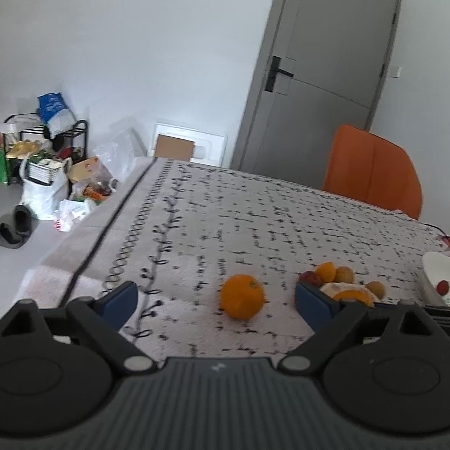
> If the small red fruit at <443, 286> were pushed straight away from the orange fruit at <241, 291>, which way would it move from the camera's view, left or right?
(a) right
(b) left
(a) right
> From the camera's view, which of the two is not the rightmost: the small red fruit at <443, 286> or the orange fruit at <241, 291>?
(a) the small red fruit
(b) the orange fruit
(b) the orange fruit
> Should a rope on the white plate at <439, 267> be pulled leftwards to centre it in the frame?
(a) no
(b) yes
(b) yes
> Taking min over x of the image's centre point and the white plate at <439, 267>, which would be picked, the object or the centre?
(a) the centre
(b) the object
(a) the centre
